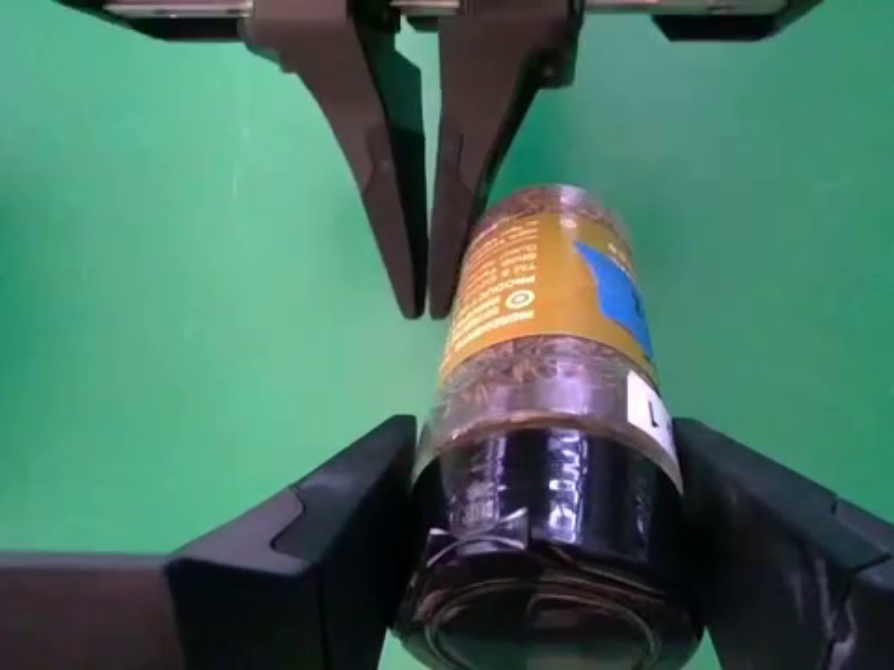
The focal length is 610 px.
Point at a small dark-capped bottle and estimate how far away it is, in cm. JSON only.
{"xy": [546, 587], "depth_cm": 7.1}
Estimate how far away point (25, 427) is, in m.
0.240
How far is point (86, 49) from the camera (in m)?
0.268
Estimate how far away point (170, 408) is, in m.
0.235
